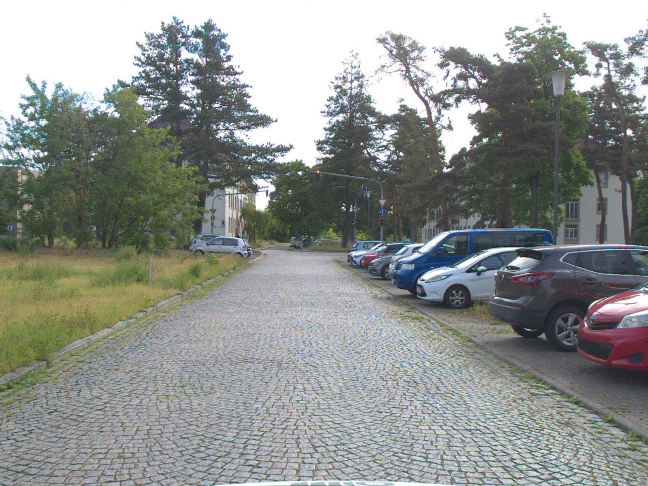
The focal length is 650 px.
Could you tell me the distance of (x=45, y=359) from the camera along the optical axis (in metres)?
8.09

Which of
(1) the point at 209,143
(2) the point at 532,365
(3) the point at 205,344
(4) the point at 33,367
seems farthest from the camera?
(1) the point at 209,143

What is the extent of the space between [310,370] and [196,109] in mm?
60752

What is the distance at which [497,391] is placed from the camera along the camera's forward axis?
7189 mm

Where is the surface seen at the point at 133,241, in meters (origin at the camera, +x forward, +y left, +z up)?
(39.46, 11.57, 0.09)

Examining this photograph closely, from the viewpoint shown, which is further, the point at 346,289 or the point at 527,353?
the point at 346,289

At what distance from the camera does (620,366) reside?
7724 millimetres

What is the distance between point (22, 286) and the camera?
16295 millimetres

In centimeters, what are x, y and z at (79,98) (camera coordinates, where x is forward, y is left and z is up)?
(4100, 1551, 875)

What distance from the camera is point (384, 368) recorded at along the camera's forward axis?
808 cm

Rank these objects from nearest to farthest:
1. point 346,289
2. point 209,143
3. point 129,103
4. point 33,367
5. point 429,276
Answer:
point 33,367 < point 429,276 < point 346,289 < point 129,103 < point 209,143

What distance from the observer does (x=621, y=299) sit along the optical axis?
336 inches

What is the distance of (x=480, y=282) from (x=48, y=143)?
98.2ft

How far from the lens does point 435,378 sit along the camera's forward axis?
761cm

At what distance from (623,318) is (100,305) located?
945 centimetres

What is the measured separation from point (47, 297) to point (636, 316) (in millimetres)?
11965

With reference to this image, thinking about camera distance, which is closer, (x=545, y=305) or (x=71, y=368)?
(x=71, y=368)

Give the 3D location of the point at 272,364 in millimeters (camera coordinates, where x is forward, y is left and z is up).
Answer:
(8155, 643, -1449)

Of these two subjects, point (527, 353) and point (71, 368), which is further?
point (527, 353)

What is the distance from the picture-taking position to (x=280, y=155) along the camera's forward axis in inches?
2457

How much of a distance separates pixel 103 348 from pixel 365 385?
14.7ft

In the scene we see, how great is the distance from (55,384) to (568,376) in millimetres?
6145

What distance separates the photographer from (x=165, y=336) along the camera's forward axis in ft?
34.8
